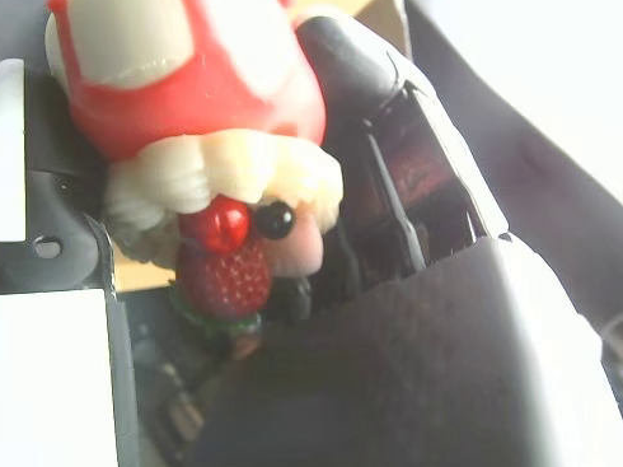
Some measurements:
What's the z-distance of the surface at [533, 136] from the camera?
Roughly 528mm.

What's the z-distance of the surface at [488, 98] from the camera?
Roughly 541mm.

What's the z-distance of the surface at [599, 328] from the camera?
Roughly 486mm.

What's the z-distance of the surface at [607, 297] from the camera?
Roughly 496mm.

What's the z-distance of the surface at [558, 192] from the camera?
Roughly 529mm.

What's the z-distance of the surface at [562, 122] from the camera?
Roughly 495mm.

